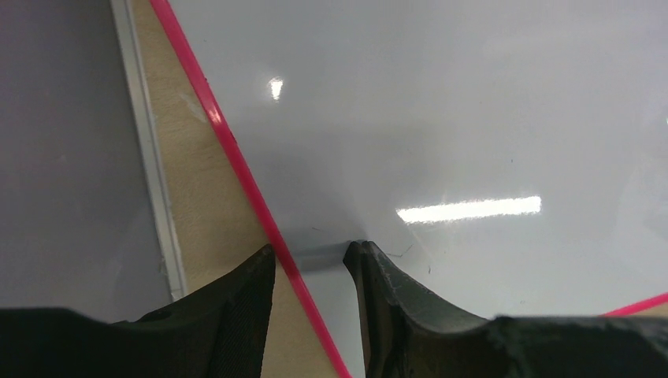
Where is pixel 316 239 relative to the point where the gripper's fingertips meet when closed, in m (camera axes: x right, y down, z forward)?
(-0.003, -0.002, 0.007)

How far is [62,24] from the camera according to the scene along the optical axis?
120 mm

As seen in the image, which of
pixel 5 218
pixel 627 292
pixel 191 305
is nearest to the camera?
pixel 191 305

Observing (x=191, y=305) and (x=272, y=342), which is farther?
(x=272, y=342)

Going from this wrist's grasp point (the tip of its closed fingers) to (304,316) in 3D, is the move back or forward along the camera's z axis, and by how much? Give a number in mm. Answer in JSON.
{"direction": "forward", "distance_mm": 21}

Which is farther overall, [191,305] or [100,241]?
[100,241]

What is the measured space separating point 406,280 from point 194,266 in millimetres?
102

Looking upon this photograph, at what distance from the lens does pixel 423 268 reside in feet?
0.54

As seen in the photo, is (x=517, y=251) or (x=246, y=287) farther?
(x=517, y=251)

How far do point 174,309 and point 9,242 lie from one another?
0.414ft

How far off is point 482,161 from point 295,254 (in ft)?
0.31

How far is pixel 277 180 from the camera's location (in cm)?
14.4

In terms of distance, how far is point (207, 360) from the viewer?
62mm

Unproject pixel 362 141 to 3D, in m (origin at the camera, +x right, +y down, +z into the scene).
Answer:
(0.010, -0.021, 0.141)

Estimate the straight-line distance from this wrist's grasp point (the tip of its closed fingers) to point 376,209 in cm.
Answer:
3.0

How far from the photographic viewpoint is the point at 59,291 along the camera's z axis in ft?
0.51

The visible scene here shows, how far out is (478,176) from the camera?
149 mm

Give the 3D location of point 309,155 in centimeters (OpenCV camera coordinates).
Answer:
(-1.3, -1.5, 14.2)

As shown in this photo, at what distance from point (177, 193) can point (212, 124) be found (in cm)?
3.4

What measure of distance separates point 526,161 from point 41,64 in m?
0.20

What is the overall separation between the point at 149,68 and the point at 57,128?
0.04m

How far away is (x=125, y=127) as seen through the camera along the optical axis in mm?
133

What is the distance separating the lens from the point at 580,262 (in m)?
0.17

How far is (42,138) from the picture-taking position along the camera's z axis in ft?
0.43

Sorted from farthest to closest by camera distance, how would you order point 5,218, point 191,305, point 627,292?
point 627,292, point 5,218, point 191,305

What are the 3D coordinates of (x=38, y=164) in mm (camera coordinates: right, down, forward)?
(-122, -11, 135)

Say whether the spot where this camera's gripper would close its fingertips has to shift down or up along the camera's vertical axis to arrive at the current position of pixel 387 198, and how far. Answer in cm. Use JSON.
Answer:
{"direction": "up", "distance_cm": 2.2}
